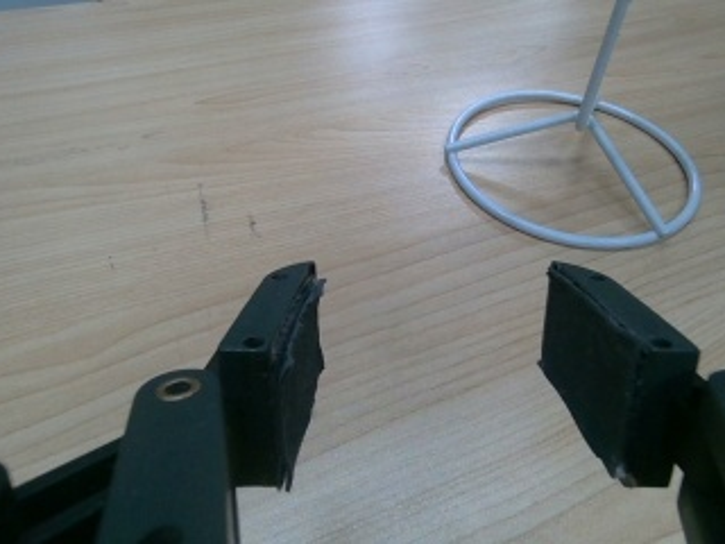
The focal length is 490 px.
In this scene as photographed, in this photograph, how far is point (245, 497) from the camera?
15.7 centimetres

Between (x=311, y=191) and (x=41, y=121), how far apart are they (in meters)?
0.174

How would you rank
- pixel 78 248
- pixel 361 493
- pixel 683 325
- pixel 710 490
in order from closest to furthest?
pixel 710 490 < pixel 361 493 < pixel 683 325 < pixel 78 248

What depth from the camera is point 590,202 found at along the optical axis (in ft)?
0.815

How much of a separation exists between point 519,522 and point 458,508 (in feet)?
0.063

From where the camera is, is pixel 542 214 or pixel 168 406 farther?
pixel 542 214

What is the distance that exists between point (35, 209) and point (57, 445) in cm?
13.0

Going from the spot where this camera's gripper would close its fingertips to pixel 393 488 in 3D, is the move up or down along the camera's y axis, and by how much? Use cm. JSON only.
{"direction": "down", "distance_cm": 6.2}

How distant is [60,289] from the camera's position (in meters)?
0.212

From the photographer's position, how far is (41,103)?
1.009 feet

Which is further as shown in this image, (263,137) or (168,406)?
(263,137)

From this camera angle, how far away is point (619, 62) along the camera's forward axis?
350 millimetres

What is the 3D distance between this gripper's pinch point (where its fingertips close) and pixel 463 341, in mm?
88

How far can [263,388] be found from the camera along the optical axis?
0.072 meters

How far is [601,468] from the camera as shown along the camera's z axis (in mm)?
161

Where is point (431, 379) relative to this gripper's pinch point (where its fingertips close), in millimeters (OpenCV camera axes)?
(12, 33, 70)

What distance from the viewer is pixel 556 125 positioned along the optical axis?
271mm

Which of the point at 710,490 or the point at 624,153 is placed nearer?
the point at 710,490

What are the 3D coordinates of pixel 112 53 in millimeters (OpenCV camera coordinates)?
(-176, -154, 350)

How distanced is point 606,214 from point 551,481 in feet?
0.467

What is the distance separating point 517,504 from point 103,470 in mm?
131

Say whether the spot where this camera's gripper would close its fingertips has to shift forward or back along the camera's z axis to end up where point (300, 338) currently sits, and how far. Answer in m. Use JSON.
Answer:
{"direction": "back", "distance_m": 0.028}

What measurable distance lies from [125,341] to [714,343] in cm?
23.5

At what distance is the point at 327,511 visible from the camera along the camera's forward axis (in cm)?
15.4

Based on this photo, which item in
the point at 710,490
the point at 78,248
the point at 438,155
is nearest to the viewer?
the point at 710,490

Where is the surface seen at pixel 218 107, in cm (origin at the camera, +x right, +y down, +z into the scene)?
(-8.8, -10.1, 30.4)

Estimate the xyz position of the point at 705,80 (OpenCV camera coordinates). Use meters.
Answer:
(0.242, -0.135, 0.335)
